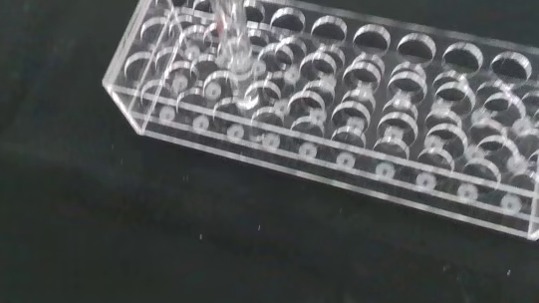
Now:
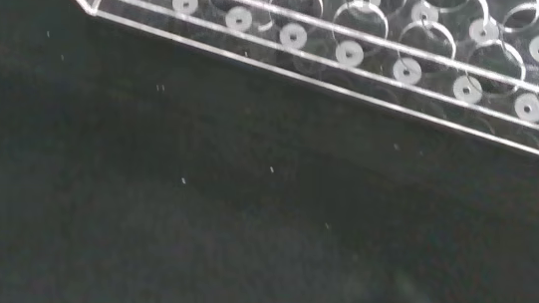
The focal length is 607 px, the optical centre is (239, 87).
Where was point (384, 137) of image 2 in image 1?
[331, 203]
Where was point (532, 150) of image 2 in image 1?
[427, 206]
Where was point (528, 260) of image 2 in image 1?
[429, 279]
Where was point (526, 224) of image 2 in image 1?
[427, 256]
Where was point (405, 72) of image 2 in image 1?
[345, 161]
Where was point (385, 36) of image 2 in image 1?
[328, 138]
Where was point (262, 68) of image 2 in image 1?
[251, 162]
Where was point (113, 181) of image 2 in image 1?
[155, 241]
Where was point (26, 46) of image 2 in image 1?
[99, 156]
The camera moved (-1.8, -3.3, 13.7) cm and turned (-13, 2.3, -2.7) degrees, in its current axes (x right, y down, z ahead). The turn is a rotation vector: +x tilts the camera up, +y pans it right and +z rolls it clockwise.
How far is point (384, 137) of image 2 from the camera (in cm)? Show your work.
Match in image 1: (331, 203)
Lens distortion: small
With the camera's turn undone = (331, 203) rotated by (13, -2.3, 2.7) degrees = (302, 67)
Parallax in x = 302 - 384 = -82 px
Pixels from centre = 302 - 239 = 63 px
Depth = (focal length · move right - pixels from centre · move ahead) / parallax = (607 · (-1.8) - 63 · 13.7) / (-82) = (-1092.6 - 863.1) / (-82) = -1955.7 / (-82) = 23.9 cm
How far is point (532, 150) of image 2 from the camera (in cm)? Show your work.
Match in image 1: (427, 206)
Lens distortion: small
With the camera's turn undone = (427, 206) rotated by (13, -2.3, 2.7) degrees = (395, 74)
Parallax in x = 395 - 532 = -137 px
Pixels from centre = 395 - 239 = 156 px
Depth = (focal length · move right - pixels from centre · move ahead) / parallax = (607 · (-1.8) - 156 · 13.7) / (-137) = (-1092.6 - 2137.2) / (-137) = -3229.8 / (-137) = 23.6 cm
